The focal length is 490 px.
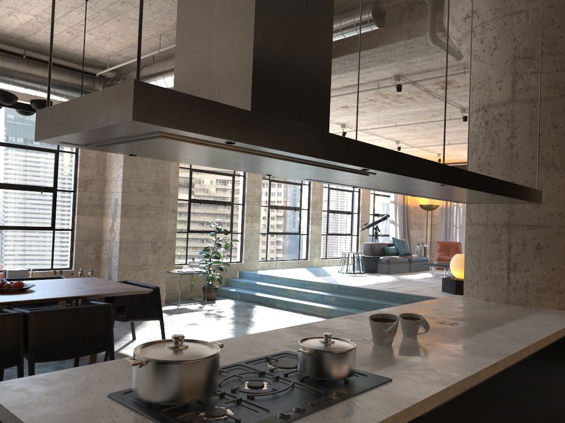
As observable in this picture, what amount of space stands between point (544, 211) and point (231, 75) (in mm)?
2998

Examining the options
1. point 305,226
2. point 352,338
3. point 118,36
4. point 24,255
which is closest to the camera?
point 352,338

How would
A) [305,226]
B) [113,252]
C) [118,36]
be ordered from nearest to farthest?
1. [118,36]
2. [113,252]
3. [305,226]

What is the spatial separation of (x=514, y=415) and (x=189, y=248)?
26.1 ft

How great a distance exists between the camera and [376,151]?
1785 millimetres

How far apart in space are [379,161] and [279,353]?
0.88 metres

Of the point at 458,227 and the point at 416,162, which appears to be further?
the point at 458,227

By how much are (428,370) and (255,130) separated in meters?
1.18

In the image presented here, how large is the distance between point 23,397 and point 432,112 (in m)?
8.63

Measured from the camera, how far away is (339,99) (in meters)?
8.36

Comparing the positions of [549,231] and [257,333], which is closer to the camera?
[257,333]

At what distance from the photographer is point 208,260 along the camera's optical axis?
9.98 metres

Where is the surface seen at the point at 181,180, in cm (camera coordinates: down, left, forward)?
(-59, 195, 948)

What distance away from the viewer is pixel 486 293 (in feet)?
12.7

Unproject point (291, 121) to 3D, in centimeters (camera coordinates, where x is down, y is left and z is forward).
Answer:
(-29, -3, 155)

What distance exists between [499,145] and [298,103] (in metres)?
2.78

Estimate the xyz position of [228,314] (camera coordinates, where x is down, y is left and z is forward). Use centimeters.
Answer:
(167, 88, 788)

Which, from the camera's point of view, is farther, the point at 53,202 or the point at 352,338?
the point at 53,202

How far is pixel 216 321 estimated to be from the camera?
7.28 m

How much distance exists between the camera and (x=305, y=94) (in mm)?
1602

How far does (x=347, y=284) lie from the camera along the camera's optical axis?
876cm

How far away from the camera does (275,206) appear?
1143 centimetres

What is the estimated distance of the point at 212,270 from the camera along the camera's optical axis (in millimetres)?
9076
